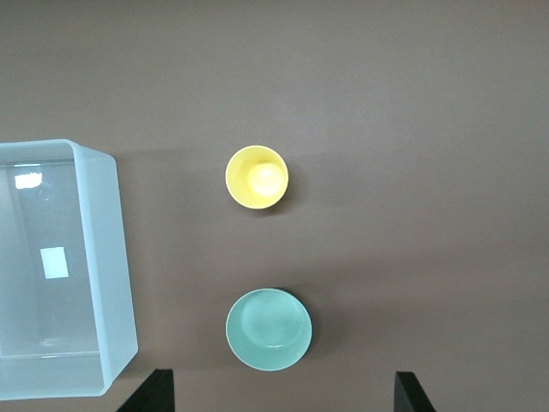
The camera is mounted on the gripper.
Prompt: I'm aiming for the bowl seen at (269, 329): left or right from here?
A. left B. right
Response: A. left

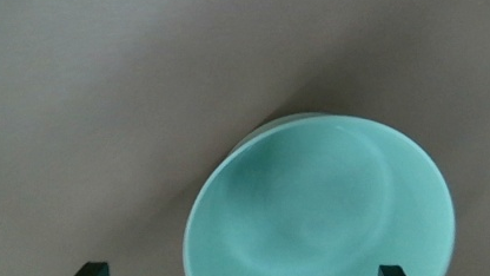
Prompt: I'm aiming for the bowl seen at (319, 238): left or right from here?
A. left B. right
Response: B. right

